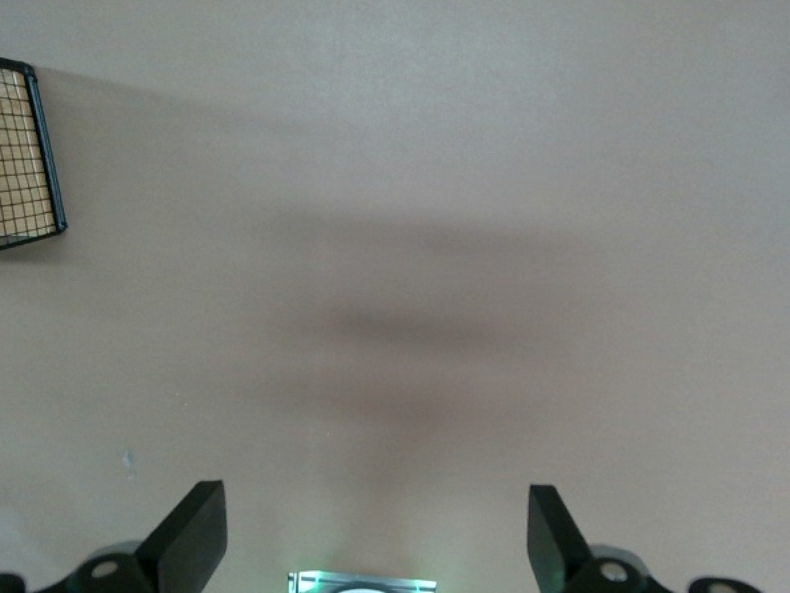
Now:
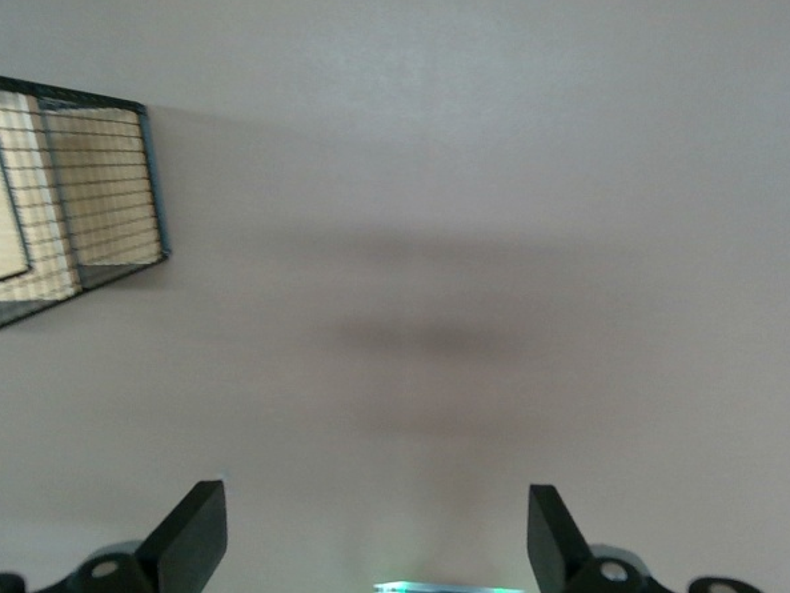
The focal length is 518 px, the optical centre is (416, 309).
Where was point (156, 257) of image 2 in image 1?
[49, 230]
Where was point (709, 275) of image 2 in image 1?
[624, 268]
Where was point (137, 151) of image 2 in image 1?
[25, 115]
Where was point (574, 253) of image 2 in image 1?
[488, 241]
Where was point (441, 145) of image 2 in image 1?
[349, 123]
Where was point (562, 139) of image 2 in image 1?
[475, 121]
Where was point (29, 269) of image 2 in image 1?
out of view
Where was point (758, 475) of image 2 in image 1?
[672, 470]
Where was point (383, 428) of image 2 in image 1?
[293, 415]
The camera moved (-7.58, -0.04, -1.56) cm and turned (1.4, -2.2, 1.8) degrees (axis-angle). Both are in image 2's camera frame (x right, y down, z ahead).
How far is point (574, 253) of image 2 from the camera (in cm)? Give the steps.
Same point in image 1: (488, 241)
Lens distortion: small
Corrected for the turn = (488, 241) rotated by (-1.4, 2.2, -1.8) degrees = (506, 251)
Disparity in x = 506 − 574 = -68 px
Pixels from centre = 506 − 416 = 90 px
Depth = (focal length × move right − pixels from centre × move ahead) ÷ disparity = (518 × (-7.58) − 90 × (-1.56)) ÷ (-68) = (-3926.44 − (-140.4)) ÷ (-68) = -3786.04 ÷ (-68) = 55.7 cm
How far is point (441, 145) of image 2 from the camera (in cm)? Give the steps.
Same point in image 1: (349, 123)
Lens distortion: small
Corrected for the turn = (349, 123) rotated by (-1.4, 2.2, -1.8) degrees = (364, 140)
Disparity in x = 364 − 441 = -77 px
Pixels from centre = 364 − 416 = -52 px
Depth = (focal length × move right − pixels from centre × move ahead) ÷ disparity = (518 × (-7.58) − (-52) × (-1.56)) ÷ (-77) = (-3926.44 − 81.12) ÷ (-77) = -4007.56 ÷ (-77) = 52.0 cm
